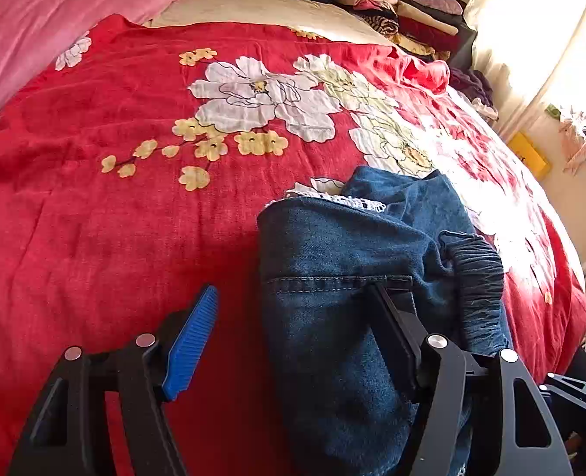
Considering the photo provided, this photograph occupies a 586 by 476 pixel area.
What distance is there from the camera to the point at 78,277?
0.393 feet

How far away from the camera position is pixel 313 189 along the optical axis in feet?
0.65

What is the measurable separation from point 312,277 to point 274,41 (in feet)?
1.24

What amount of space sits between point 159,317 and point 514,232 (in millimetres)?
368

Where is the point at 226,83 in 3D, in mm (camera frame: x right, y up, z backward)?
(-70, 162, -242)

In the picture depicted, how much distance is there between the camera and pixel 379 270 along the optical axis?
11.8 centimetres

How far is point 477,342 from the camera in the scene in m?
0.11

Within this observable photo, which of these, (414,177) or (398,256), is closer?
(398,256)

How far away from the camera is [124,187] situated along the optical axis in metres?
0.16

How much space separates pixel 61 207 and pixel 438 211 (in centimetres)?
29.1

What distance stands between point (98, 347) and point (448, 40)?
83.50 inches

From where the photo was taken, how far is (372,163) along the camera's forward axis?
23.5 centimetres

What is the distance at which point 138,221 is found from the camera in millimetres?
151

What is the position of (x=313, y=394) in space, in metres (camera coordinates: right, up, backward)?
(0.008, -0.063, -0.094)

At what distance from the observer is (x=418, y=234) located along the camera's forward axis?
0.13m

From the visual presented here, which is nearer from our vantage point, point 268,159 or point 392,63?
point 268,159

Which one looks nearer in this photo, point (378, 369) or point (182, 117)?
point (378, 369)

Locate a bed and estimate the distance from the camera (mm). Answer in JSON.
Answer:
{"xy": [73, 249], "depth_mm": 127}
